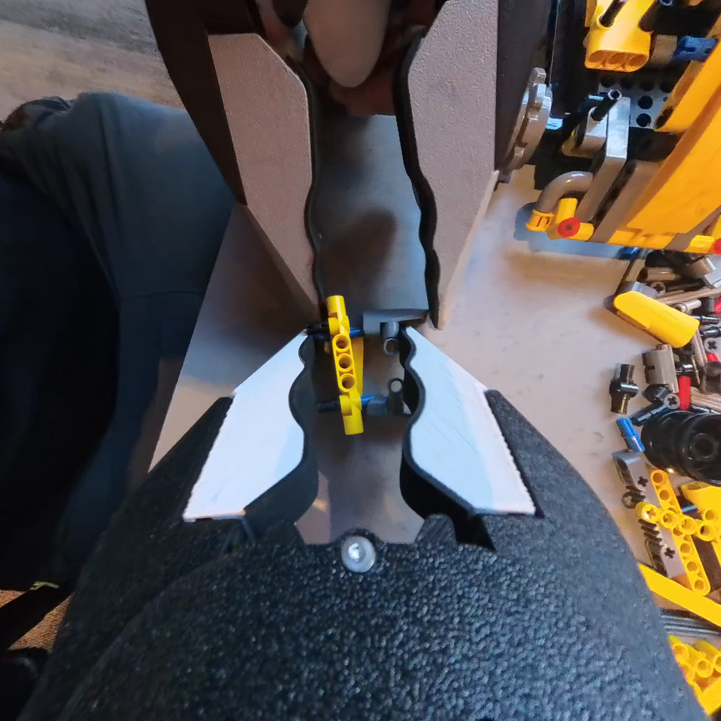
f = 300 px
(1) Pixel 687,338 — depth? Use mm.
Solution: 142
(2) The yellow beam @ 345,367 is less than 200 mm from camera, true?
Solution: yes
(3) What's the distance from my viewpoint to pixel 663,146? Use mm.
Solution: 108
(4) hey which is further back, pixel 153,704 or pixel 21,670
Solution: pixel 21,670
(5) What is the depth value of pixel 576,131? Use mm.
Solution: 126
